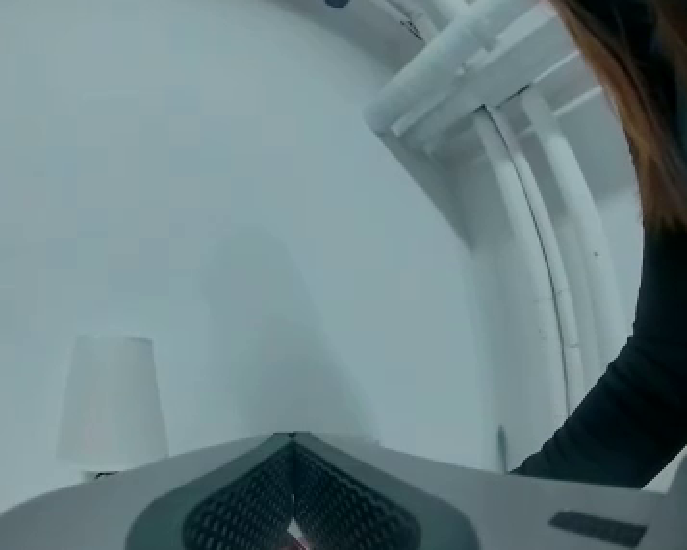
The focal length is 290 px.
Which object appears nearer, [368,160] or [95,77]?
[95,77]

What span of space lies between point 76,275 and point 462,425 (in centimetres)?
117.9

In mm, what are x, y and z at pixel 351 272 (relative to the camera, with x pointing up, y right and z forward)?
(8, 22, 806)

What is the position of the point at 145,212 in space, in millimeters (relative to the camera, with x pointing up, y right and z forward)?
(138, -404, 511)

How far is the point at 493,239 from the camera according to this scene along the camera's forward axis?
120.6cm

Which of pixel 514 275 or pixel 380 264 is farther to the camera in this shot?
pixel 514 275

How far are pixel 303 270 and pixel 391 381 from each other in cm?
39.4

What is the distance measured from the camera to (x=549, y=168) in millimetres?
941

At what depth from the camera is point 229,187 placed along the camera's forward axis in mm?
652

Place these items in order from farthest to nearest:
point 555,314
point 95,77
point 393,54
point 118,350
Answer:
point 393,54 → point 555,314 → point 95,77 → point 118,350

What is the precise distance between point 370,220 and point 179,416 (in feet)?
2.468

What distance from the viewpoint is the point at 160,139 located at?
57.4 cm

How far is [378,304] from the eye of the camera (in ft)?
2.723

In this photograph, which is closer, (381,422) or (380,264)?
(381,422)

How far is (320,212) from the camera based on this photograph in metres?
0.804

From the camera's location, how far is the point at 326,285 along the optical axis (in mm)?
739

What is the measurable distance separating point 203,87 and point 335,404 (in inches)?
36.54

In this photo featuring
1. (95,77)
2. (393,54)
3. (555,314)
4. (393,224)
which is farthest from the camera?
(393,54)

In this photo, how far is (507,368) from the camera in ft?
3.519

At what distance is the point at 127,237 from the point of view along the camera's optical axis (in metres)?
0.476

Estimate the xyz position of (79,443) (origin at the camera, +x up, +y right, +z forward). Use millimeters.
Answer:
(-205, -314, 230)

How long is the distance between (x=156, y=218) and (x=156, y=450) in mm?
451

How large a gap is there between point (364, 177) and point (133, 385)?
0.893 metres
